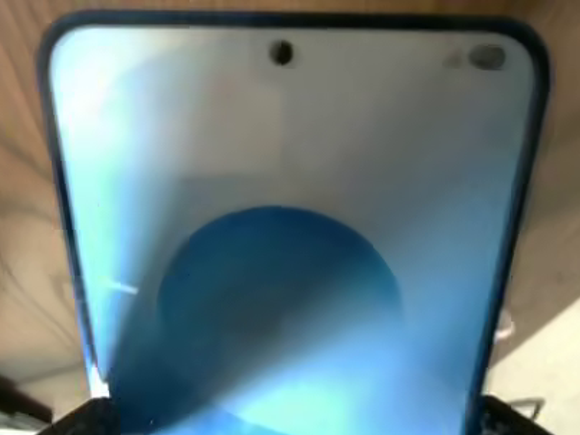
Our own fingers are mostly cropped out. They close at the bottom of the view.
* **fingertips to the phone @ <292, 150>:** 56 millimetres.
